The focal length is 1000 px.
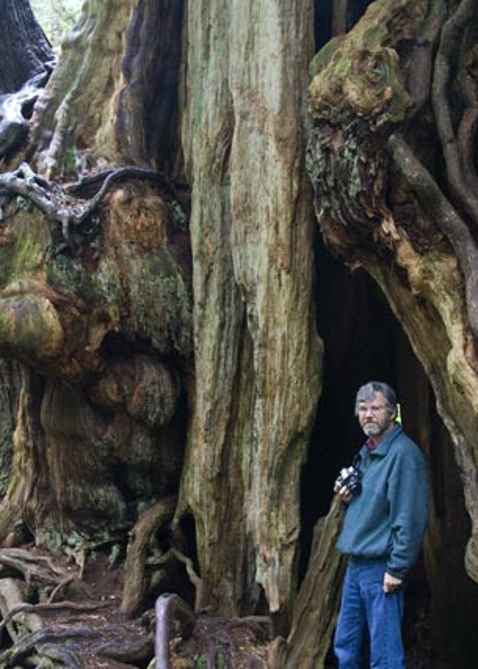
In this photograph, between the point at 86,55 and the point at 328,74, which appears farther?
the point at 86,55

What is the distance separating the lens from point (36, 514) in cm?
664

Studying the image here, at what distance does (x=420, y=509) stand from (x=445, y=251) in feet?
4.16

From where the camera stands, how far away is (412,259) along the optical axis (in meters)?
4.80

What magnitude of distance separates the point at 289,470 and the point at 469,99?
86.3 inches

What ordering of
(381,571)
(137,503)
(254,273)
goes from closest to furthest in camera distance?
(381,571) → (254,273) → (137,503)

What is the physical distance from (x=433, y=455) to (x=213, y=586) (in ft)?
5.17

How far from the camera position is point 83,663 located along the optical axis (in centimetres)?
511

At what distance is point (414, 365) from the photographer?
20.7 ft

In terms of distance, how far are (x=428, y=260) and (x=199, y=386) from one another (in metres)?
1.73

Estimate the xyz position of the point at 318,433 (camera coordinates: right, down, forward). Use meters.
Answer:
(0.52, 0.64, 6.41)

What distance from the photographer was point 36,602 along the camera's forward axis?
19.9ft

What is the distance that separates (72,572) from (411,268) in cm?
292

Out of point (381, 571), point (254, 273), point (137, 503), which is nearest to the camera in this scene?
point (381, 571)

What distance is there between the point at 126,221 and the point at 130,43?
1343 millimetres

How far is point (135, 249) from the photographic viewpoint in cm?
607

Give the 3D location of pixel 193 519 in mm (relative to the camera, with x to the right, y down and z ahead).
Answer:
(-277, 1135, 6149)

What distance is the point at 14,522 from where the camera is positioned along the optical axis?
6710mm

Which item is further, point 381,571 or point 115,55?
point 115,55

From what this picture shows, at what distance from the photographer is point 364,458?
4.86m

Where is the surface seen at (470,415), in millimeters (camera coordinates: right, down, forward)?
(1081, 380, 4591)

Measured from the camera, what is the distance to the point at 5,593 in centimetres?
598
